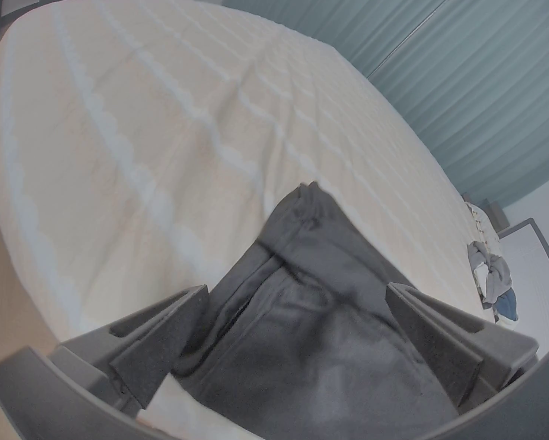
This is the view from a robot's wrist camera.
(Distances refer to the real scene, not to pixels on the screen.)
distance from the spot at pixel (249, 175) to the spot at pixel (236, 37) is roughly 336 millimetres
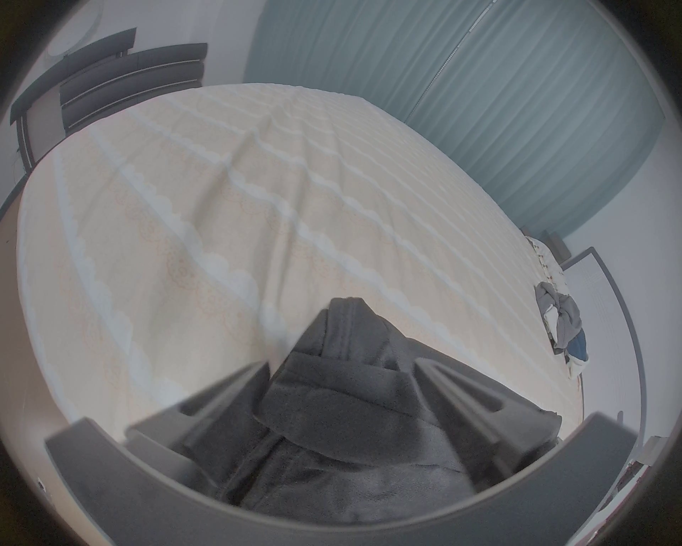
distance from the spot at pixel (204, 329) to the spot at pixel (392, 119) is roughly 1113 millimetres
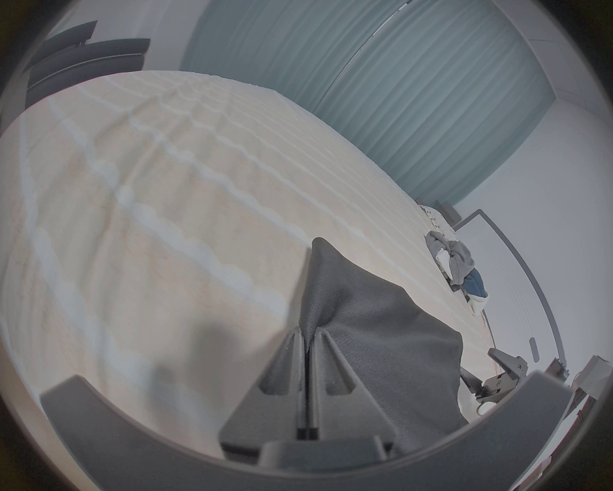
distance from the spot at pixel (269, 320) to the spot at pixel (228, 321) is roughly 26 millimetres
